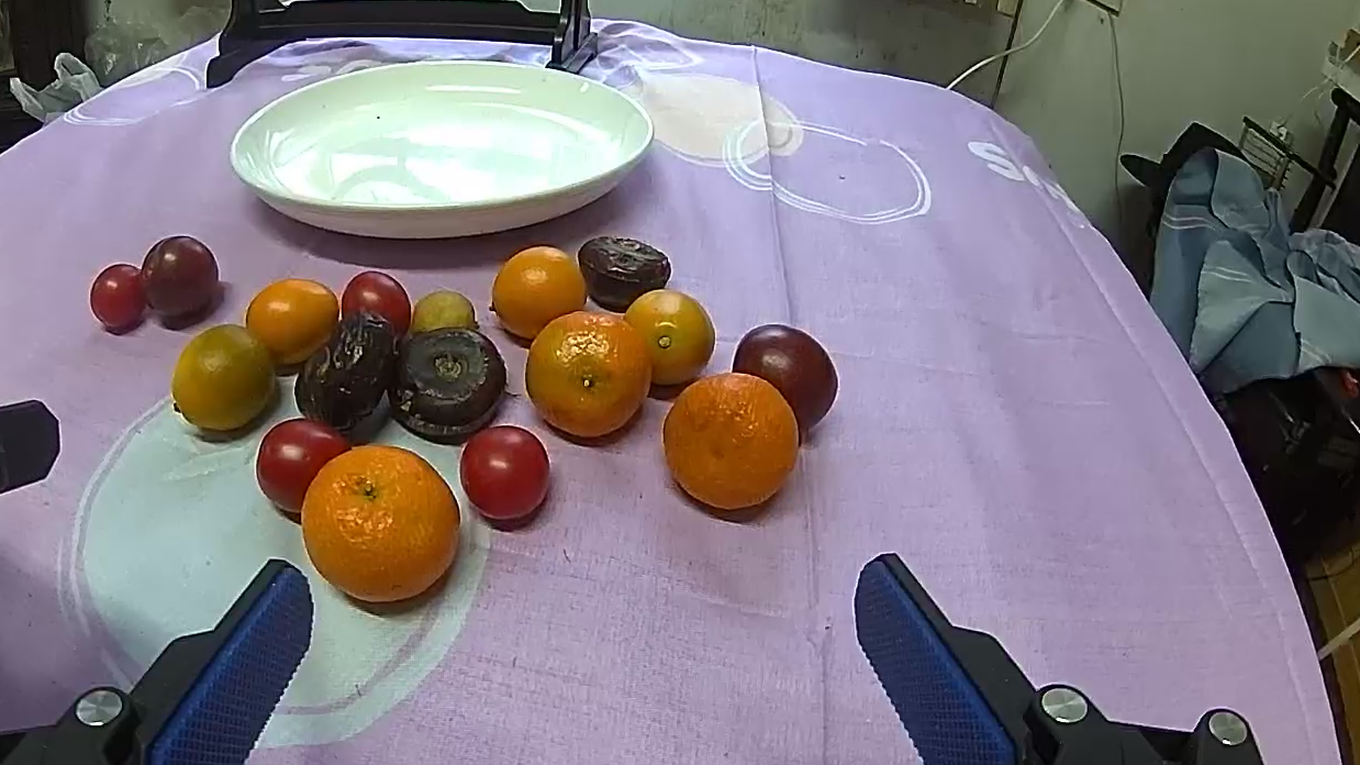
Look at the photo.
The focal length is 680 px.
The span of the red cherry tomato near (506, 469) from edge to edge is 0.028 meters.
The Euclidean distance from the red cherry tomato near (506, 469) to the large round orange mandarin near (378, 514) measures 0.047 meters.
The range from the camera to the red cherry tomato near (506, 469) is 0.206 meters.
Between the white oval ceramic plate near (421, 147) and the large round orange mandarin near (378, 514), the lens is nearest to the large round orange mandarin.
